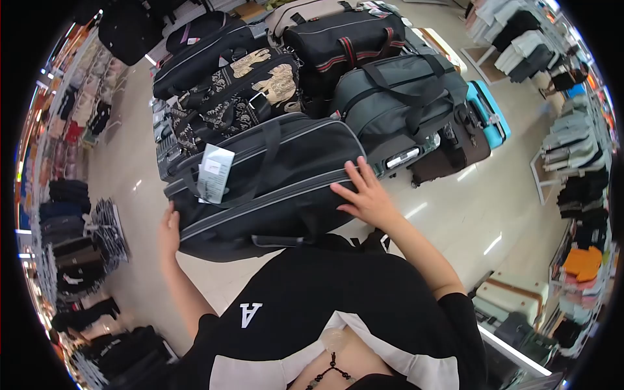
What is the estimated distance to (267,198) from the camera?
36.4 centimetres

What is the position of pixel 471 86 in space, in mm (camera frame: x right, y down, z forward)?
(837, -615, 734)

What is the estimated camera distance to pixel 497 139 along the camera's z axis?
0.716 m

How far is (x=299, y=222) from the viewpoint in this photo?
1.341 ft

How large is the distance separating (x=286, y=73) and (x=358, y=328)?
52.6cm

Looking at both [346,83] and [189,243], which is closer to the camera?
[189,243]

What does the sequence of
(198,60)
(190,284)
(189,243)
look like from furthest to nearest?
(198,60) > (189,243) > (190,284)

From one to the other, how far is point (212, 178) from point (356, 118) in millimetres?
348

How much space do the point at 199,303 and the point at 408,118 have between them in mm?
629

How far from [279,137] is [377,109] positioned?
0.757 feet

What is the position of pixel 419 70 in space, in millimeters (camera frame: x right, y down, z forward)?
(276, -357, 424)

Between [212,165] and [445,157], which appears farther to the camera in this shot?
[445,157]

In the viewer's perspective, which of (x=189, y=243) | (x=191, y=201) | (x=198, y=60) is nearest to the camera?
(x=189, y=243)

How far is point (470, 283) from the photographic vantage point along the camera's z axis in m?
1.287

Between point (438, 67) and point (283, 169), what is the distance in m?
0.541

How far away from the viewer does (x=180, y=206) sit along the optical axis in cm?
40.9

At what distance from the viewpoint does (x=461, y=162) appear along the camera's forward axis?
0.743 m

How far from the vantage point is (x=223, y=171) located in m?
0.373

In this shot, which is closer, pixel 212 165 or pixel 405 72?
pixel 212 165

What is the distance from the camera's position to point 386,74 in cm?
44.2

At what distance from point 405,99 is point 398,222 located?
0.303m

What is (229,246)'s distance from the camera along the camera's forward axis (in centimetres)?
42.2

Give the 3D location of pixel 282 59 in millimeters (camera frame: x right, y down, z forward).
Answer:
(-99, -351, 412)
